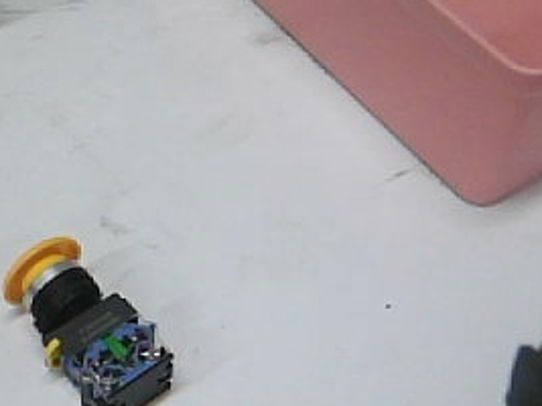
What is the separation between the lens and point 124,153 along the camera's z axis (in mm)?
501

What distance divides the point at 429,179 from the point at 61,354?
0.667ft

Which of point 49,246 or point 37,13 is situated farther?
point 37,13

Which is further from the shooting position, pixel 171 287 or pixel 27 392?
pixel 171 287

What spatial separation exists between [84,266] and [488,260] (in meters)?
0.189

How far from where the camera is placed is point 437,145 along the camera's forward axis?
1.592 feet

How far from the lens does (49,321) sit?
0.412 meters

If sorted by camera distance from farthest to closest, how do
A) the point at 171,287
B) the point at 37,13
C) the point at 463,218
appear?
1. the point at 37,13
2. the point at 463,218
3. the point at 171,287

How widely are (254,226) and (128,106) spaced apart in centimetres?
10.1

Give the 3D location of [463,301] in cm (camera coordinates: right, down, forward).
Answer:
(8.8, 4.5, 45.8)

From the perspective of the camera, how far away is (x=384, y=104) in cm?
50.7

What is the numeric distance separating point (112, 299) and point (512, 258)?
0.190 m

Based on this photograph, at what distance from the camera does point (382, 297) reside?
45.6 centimetres

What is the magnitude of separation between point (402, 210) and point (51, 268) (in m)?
0.173

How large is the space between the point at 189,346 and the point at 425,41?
17.3cm

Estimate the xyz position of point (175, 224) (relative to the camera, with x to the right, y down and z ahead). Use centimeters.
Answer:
(-4.6, 1.0, 47.5)

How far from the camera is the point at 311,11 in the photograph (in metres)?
0.522

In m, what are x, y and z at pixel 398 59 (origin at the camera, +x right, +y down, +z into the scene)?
(0.061, -0.069, 0.476)

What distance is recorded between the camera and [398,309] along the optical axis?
0.453 metres

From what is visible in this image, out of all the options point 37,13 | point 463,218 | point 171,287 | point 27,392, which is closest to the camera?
point 27,392

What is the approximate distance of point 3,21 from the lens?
553 millimetres

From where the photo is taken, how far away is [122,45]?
548mm

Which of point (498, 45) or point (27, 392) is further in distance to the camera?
point (498, 45)
